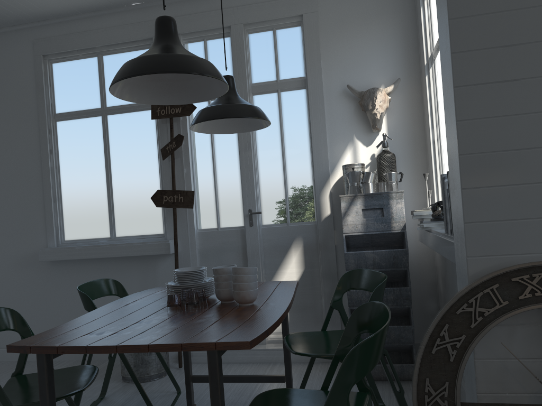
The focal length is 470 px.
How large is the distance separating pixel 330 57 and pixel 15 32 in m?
3.48

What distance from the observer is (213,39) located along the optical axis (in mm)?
4765

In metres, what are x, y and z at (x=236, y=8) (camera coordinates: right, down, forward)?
(-0.34, -2.01, 4.64)

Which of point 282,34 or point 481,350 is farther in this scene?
point 282,34

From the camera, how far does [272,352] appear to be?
444 cm

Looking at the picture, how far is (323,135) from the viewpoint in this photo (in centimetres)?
448

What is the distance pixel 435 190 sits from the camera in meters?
3.95

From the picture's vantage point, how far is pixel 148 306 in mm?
2754

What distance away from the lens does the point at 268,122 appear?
12.5ft

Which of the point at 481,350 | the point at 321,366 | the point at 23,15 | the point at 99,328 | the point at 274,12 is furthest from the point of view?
the point at 23,15

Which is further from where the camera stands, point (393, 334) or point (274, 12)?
point (274, 12)

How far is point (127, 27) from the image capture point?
16.0 feet

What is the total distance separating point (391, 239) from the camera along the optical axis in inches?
152

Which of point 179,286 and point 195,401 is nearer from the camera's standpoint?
point 179,286

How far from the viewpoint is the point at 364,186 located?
13.2ft

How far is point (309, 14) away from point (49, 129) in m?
3.02

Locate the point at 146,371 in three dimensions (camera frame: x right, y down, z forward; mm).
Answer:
(-1102, 1421, 4167)

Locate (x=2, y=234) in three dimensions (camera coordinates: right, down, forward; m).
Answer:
(-2.98, 0.26, 5.21)

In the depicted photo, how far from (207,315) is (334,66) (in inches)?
118

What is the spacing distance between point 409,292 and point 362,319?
64.9 inches

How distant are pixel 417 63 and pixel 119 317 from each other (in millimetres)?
3418

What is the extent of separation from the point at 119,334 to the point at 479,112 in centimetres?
185

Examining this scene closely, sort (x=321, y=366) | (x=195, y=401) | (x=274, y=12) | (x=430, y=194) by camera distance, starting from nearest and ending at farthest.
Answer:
(x=195, y=401), (x=430, y=194), (x=321, y=366), (x=274, y=12)
